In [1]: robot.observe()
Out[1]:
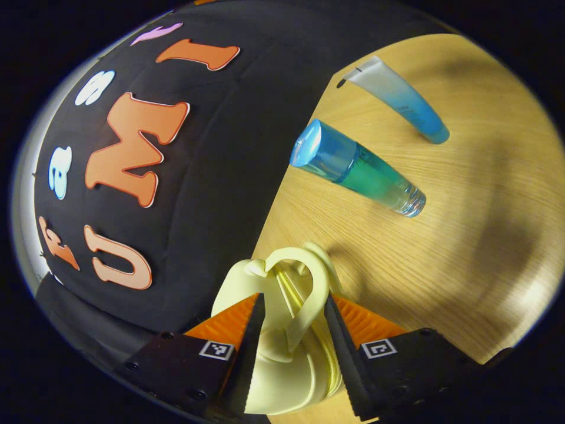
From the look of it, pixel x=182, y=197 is 58 cm from the camera.
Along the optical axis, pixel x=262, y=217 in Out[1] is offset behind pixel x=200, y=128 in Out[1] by 19 cm.
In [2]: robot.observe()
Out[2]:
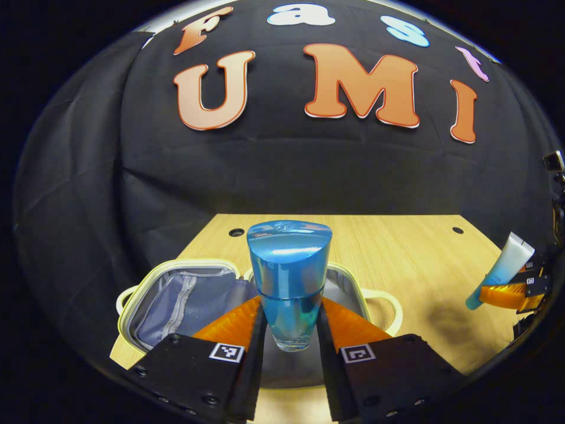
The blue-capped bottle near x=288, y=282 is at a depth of 9 cm.
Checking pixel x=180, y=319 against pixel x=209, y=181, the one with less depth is pixel x=180, y=319.
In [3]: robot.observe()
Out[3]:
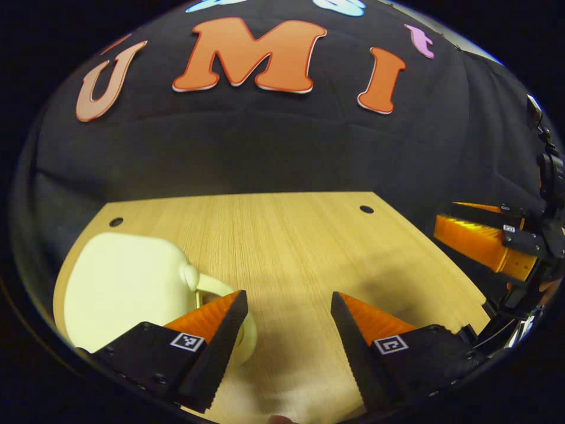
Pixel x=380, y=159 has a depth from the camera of 65 cm.
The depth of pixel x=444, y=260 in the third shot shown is 48 cm.
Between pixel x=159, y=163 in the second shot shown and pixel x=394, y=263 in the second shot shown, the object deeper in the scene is pixel x=159, y=163 in the second shot shown.
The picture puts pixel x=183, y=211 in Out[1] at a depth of 59 cm.
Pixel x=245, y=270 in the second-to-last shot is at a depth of 49 cm.
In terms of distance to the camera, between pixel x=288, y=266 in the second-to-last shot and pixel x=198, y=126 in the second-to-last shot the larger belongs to pixel x=198, y=126 in the second-to-last shot.
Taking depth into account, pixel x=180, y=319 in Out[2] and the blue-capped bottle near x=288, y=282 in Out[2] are 36 cm apart.
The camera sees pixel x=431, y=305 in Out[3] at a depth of 32 cm.
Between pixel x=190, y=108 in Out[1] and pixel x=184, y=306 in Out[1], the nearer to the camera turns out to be pixel x=190, y=108 in Out[1].
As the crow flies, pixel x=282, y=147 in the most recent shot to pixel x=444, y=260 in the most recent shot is 75 cm.
